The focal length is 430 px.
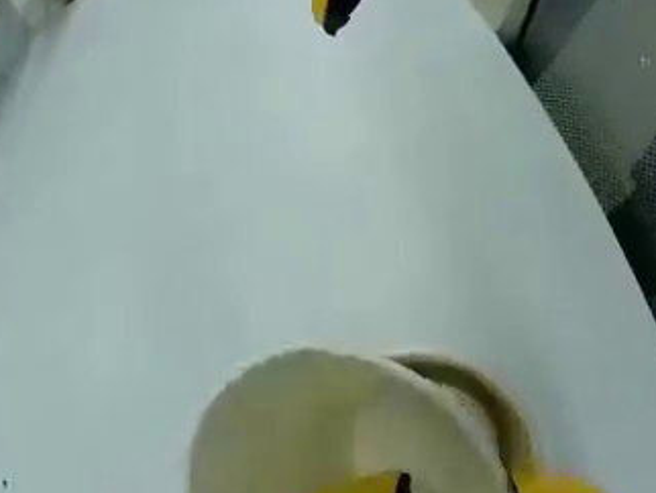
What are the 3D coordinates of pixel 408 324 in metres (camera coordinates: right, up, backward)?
(0.044, -0.043, -0.232)

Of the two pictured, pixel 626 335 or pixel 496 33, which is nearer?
pixel 626 335

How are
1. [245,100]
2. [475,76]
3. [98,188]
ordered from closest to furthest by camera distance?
1. [475,76]
2. [245,100]
3. [98,188]

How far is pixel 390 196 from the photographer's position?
0.836 feet

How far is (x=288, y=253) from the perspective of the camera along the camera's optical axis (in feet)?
0.87

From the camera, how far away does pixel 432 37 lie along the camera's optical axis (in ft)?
0.92

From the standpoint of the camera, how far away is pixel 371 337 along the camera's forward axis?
0.24 meters

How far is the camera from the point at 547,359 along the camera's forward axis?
205 mm

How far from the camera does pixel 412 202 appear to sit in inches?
9.83

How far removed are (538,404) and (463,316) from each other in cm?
6.5

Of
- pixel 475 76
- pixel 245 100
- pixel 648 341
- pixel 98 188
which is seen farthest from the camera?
pixel 98 188

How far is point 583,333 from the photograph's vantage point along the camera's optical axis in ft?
0.66

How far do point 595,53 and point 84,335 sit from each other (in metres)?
0.42

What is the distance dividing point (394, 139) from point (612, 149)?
14.5 cm

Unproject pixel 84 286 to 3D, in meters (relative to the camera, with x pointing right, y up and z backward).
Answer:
(-0.205, -0.028, -0.313)

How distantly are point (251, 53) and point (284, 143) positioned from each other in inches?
3.87

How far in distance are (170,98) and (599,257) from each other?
344mm

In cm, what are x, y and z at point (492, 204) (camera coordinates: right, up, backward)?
(9.4, 2.5, -23.6)

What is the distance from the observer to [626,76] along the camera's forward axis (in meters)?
0.21

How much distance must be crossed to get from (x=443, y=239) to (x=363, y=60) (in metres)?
0.14

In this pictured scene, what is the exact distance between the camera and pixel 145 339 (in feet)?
0.92

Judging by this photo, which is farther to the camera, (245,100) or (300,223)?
(245,100)

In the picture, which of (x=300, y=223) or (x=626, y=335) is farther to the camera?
(x=300, y=223)
